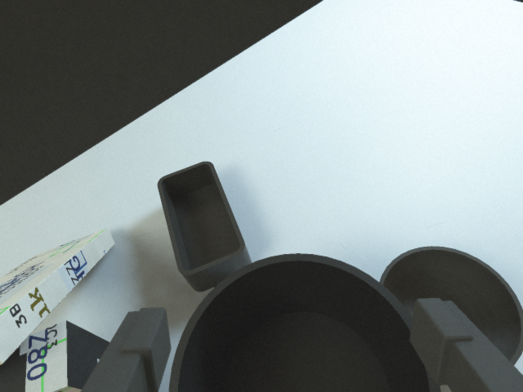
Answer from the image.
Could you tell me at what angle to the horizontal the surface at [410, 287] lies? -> 37 degrees
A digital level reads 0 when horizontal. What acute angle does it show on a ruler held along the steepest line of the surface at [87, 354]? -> 90 degrees
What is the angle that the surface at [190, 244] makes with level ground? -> 0 degrees
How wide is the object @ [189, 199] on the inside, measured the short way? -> 50 millimeters
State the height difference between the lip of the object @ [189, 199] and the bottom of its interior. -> 33 millimeters
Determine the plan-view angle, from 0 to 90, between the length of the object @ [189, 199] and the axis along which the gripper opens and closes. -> 71 degrees
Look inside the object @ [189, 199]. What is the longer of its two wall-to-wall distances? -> 106 millimeters
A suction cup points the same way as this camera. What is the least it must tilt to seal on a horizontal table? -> 37 degrees
